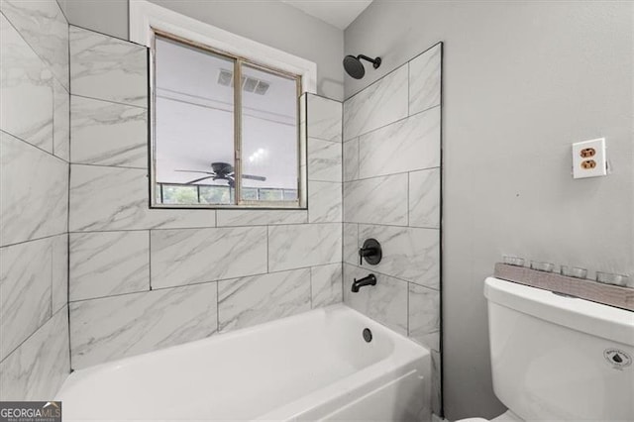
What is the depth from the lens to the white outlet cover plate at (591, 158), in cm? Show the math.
Edge pixels: (589, 139), (589, 178)
Physical size parallel to the image plane ≈ 12.0 cm
Size in the image = 178 - 139 = 39 px
Focal length ≈ 260 px
Depth = focal length * physical size / size in the image = 260 * 12.0 / 39 = 80.0 cm
